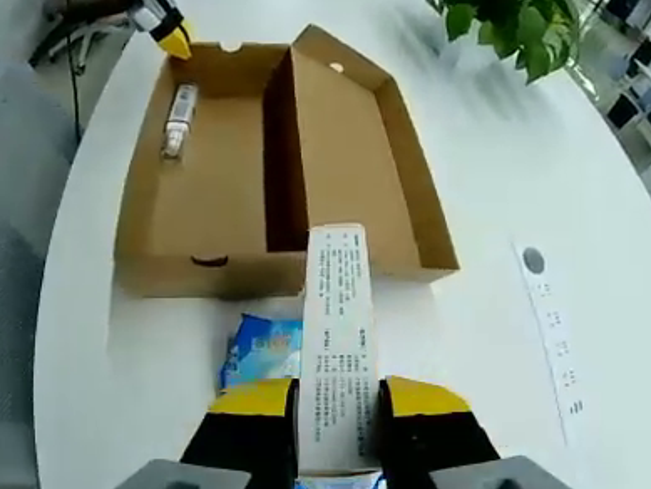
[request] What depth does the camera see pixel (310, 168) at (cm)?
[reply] ~30.5cm
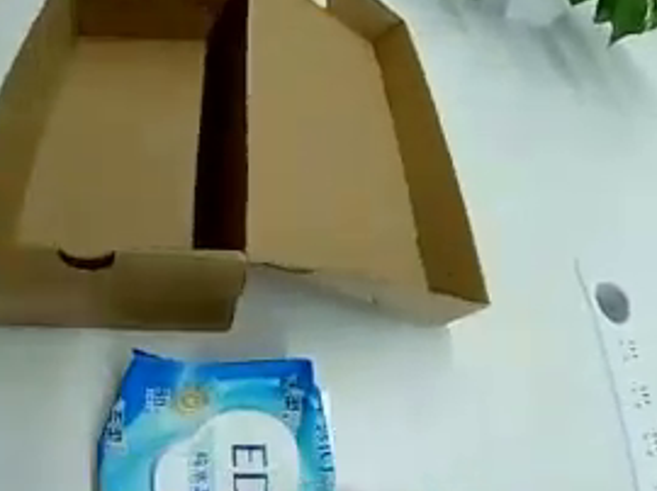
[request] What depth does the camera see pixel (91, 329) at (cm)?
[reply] ~28.4cm
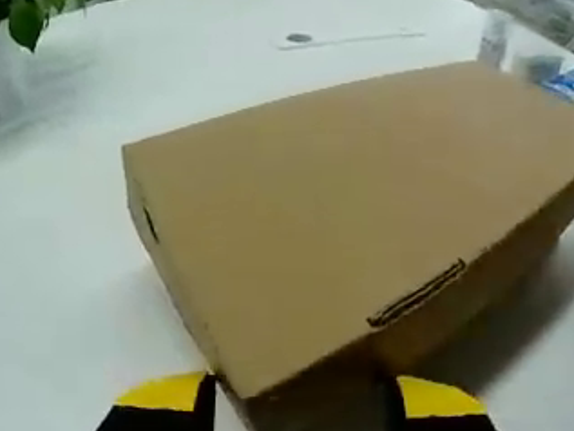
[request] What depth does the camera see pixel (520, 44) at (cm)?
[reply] ~64.9cm
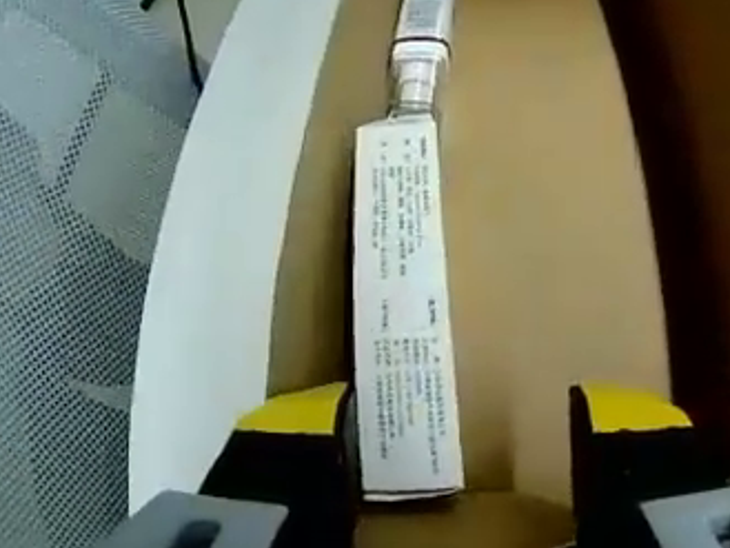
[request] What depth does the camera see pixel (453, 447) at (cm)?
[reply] ~11.8cm
